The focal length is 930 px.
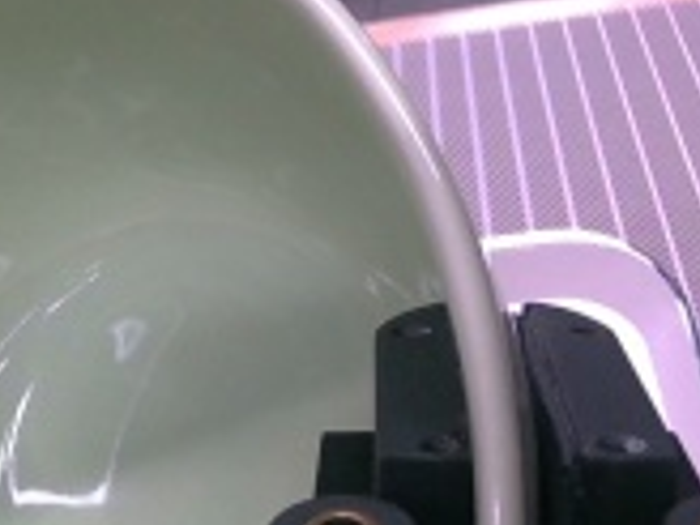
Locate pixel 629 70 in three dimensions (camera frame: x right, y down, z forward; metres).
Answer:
(0.097, -0.066, 0.321)

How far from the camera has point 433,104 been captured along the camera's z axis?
329 mm

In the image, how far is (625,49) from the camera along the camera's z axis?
12.99 inches

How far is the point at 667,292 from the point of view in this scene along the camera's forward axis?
226 mm

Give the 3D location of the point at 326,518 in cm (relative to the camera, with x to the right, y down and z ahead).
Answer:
(-0.2, 1.9, 7.0)

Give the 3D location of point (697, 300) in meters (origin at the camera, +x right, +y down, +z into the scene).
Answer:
(0.094, 0.010, 0.243)

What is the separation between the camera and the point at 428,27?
36.6cm

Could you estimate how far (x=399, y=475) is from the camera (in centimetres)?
7.3

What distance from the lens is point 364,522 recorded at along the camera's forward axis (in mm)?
69

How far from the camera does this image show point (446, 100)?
328 millimetres

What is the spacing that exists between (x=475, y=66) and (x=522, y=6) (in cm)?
4.5

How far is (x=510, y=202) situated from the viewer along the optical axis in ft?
0.935

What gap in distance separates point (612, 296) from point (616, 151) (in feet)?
0.232

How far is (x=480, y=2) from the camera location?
1.653 metres
